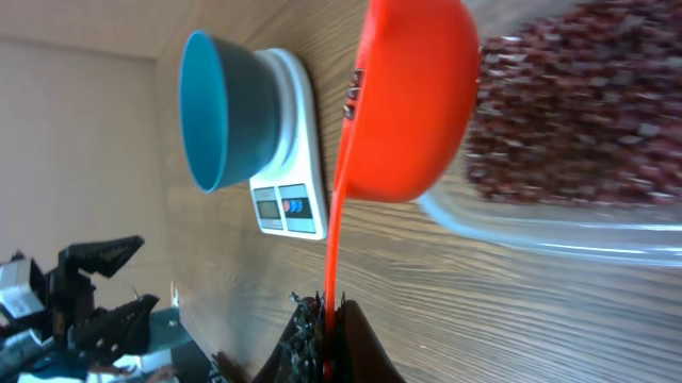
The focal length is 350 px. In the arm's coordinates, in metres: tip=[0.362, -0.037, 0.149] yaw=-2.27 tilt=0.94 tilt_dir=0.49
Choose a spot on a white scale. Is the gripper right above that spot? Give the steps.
White scale: at (288, 187)
Spot straight below the gripper: (561, 231)
Gap right in the picture ≈ -0.273 m
Gap up in the picture ≈ 0.000 m
Picture right, in the arm's axes = (cos(yaw), sin(yaw)) = (cos(-2.27), sin(-2.27)) = (-0.644, -0.765)
Picture up, in the arm's axes = (-sin(yaw), cos(yaw)) = (0.765, -0.644)
Move = gap right * picture right + gap up * picture up = -0.273 * (-0.644, -0.765) + 0.000 * (0.765, -0.644) = (0.176, 0.209) m
New position = tip + move = (0.362, -0.037) + (0.176, 0.209) = (0.538, 0.172) m
Distance to move = sqrt(0.176^2 + 0.209^2) = 0.273 m
Lined up (within 0.02 m)? 0.273 >= 0.02, so no
